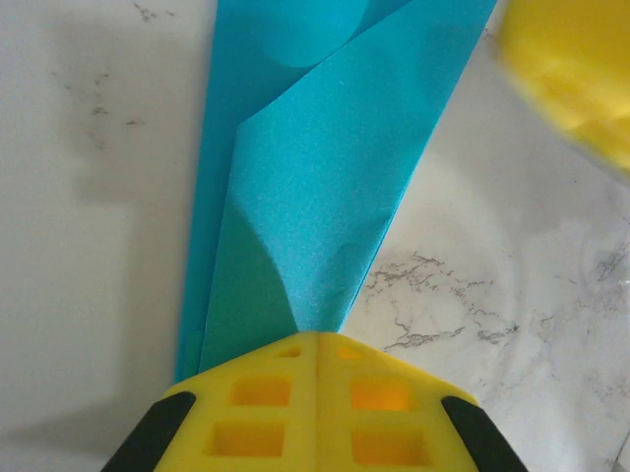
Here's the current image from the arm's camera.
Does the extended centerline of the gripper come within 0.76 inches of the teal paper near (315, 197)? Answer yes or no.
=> no
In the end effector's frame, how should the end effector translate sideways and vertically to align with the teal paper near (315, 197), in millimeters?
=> Left by 1 millimeter, up by 36 millimeters.
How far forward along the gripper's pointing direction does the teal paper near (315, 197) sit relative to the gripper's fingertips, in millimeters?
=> Roughly 13 millimeters.
